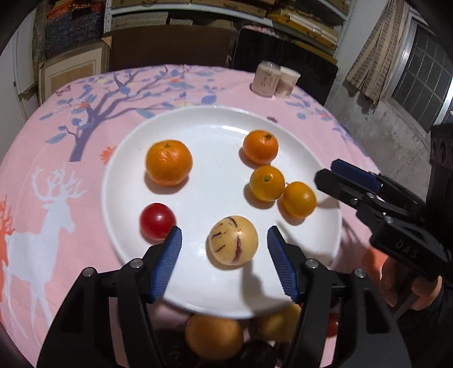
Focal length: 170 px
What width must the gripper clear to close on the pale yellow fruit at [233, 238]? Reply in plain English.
To grasp the pale yellow fruit at [233, 238], the gripper must open about 3.8 cm.
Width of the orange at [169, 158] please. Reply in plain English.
The physical width of the orange at [169, 158] comes out to 4.5 cm.
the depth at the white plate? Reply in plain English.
The range from the camera to the white plate is 23.8 cm.
